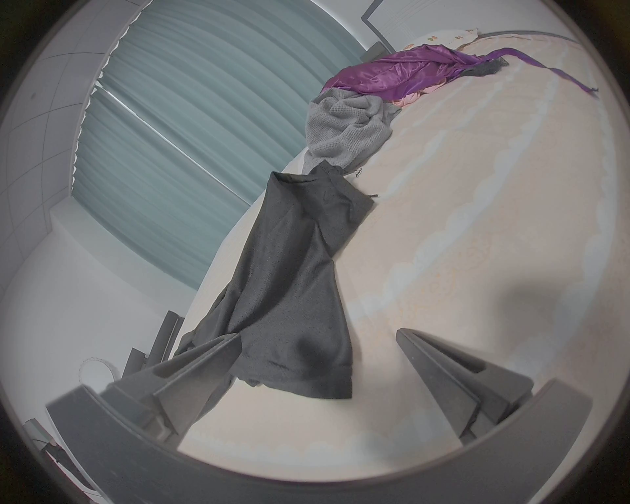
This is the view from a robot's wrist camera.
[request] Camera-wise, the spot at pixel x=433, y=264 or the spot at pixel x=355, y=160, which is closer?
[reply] The spot at pixel x=433, y=264.
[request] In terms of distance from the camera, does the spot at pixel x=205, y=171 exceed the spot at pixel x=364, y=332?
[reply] Yep.
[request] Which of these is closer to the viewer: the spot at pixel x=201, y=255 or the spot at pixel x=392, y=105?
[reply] The spot at pixel x=392, y=105.
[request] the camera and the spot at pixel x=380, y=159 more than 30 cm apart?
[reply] Nope.
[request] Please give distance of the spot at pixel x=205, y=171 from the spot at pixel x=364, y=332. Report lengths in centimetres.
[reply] Approximately 173.9 cm.
